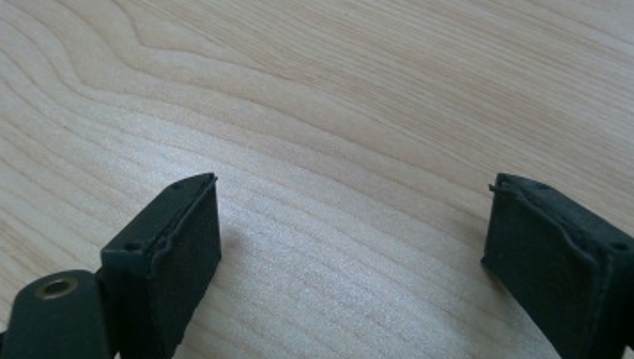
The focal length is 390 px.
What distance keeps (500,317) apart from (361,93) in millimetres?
79

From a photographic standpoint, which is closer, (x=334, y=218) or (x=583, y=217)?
(x=583, y=217)

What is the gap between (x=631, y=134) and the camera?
4.84 inches

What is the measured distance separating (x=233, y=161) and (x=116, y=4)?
0.090 metres

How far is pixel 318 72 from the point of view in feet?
0.443

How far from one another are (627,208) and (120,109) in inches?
6.28

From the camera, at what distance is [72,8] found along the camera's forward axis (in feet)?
0.499

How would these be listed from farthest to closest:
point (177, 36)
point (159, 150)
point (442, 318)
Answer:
point (177, 36), point (159, 150), point (442, 318)

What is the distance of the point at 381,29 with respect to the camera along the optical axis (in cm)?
14.5

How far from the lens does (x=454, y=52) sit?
140 mm

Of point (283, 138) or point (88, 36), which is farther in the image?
point (88, 36)

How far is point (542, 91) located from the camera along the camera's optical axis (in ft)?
0.430

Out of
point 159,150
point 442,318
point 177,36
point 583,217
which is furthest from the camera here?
point 177,36

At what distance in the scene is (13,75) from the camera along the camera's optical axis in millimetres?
135

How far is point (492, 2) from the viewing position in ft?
0.499

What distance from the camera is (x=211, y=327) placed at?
0.321ft

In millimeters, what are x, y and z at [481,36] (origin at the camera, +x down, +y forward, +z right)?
(-54, 143, 62)

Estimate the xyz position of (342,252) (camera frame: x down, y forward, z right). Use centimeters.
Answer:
(2.0, 10.6, 0.7)

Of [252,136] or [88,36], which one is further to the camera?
[88,36]

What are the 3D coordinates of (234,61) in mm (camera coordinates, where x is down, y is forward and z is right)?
(-42, 138, -29)

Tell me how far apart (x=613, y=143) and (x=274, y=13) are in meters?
0.126

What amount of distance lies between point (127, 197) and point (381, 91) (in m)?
0.086

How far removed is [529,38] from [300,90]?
3.50 inches
